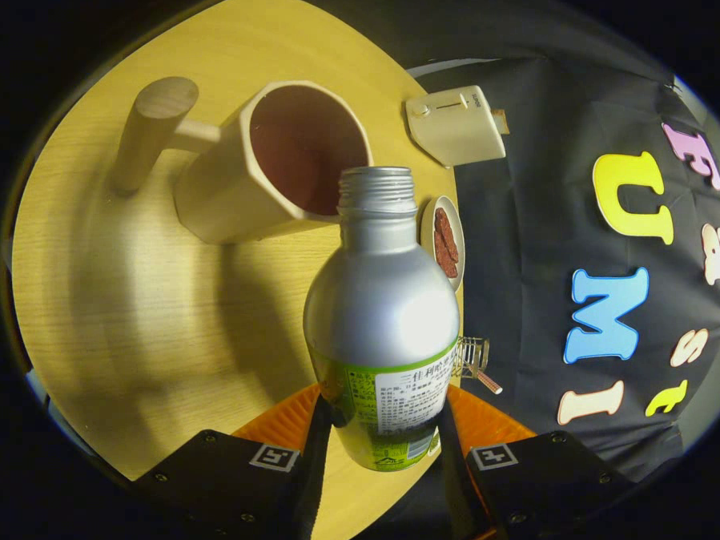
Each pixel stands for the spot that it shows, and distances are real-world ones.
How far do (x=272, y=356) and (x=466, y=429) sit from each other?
18.8cm

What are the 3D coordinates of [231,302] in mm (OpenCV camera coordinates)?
(-109, 30, 202)

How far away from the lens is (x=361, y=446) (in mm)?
110

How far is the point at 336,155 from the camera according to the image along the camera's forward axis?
0.567 feet

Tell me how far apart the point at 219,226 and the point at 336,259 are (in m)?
0.111

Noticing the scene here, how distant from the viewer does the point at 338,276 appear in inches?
3.49

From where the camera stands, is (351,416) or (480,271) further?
(480,271)

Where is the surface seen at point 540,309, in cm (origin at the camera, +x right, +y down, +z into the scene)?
(49.1, 12.1, 59.0)

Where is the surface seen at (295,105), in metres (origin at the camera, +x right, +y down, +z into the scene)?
(-0.045, -0.124, 0.136)

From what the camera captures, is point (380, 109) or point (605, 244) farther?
point (605, 244)

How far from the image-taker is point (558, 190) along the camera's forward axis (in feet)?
1.788

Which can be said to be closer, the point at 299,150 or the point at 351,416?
the point at 351,416

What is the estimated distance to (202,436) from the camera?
6.7 cm

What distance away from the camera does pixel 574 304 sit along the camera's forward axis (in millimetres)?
529

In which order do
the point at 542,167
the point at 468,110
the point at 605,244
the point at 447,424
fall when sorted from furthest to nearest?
the point at 542,167
the point at 605,244
the point at 468,110
the point at 447,424

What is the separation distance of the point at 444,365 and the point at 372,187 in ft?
0.259

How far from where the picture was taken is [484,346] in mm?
429

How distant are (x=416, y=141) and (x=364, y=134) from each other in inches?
14.86

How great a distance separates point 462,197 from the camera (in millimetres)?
716

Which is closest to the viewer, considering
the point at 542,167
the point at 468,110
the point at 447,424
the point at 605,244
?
the point at 447,424

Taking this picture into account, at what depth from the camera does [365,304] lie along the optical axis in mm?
81

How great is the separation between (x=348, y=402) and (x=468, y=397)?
0.215 ft

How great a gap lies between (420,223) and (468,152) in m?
0.234
